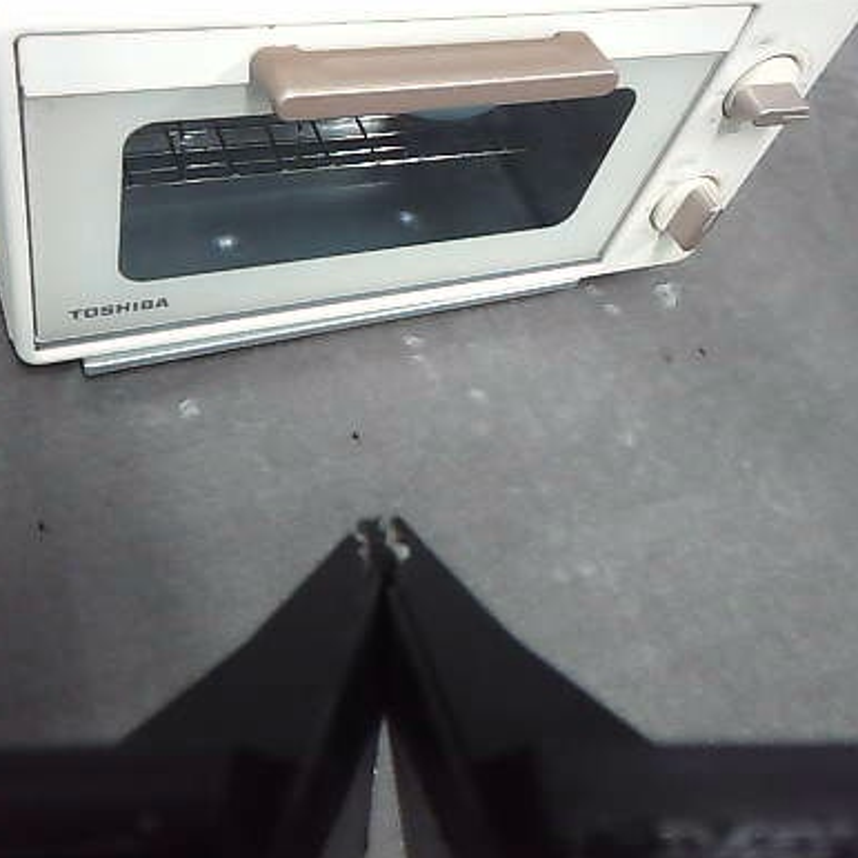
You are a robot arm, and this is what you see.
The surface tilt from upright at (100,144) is 2 degrees.
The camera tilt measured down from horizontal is 54 degrees.
